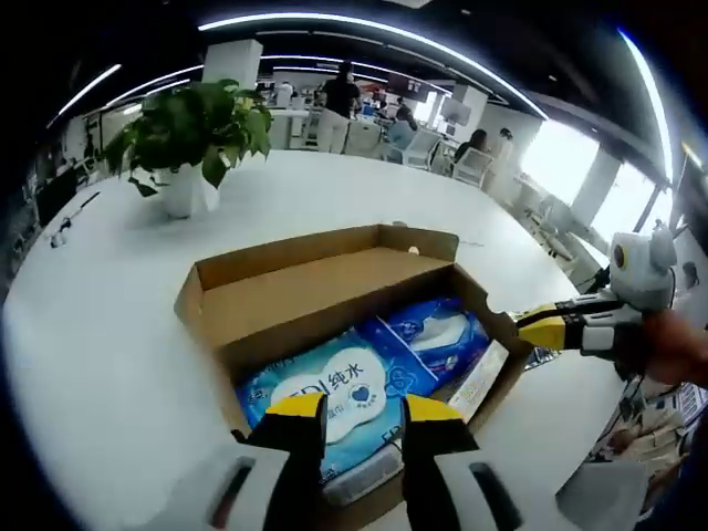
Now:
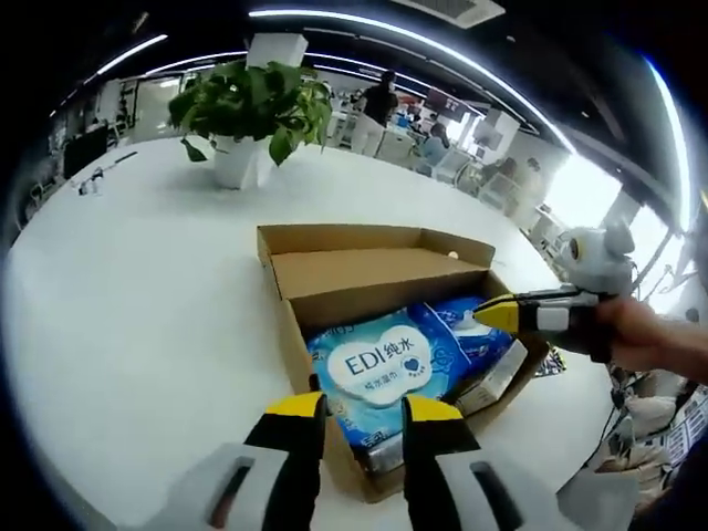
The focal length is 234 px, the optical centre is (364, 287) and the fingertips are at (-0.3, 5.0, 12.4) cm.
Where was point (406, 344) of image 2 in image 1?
[354, 371]
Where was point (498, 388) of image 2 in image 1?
[471, 405]
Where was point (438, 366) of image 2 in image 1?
[395, 390]
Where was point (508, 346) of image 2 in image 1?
[483, 351]
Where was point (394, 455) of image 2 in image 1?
[350, 489]
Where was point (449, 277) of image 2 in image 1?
[407, 281]
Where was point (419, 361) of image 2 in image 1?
[369, 389]
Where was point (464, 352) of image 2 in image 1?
[427, 367]
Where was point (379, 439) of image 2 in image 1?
[332, 476]
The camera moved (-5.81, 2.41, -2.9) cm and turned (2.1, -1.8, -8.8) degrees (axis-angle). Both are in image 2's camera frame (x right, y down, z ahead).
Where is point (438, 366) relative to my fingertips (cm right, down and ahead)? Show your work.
Match in image 1: (395, 390)
Lens distortion: too large to triangulate
Estimated depth ~ 22.3 cm
Right of the camera ~ 7.7 cm
Down from the camera ~ 8.2 cm
Offset = (right, down, depth) - fingertips = (7.7, 8.2, 22.3) - (-0.3, 5.0, 12.4) = (8.0, 3.2, 9.9) cm
Would the fingertips close on that exact spot? no
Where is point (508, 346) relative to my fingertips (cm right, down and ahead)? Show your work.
Match in image 1: (483, 351)
Lens distortion: significant, but it mostly cancels in the depth
Corrected for the turn = (483, 351) rotated by (-2.1, 1.8, 8.8) degrees = (482, 380)
Shift in y = 380 - 346 = 34 px
Pixels from centre = 380 - 287 = 93 px
Depth = (focal length * move down - pixels from centre * move ahead) / shift = (234 * 2.41 - 93 * (-2.9)) / 34 = (563.94 - (-269.7)) / 34 = 833.64 / 34 = 24.5 cm
Right of the camera ~ 18.0 cm
Down from the camera ~ 7.4 cm
Offset = (right, down, depth) - fingertips = (18.0, 7.4, 24.5) - (-0.3, 5.0, 12.4) = (18.3, 2.4, 12.1) cm
Would the fingertips close on that exact spot? no
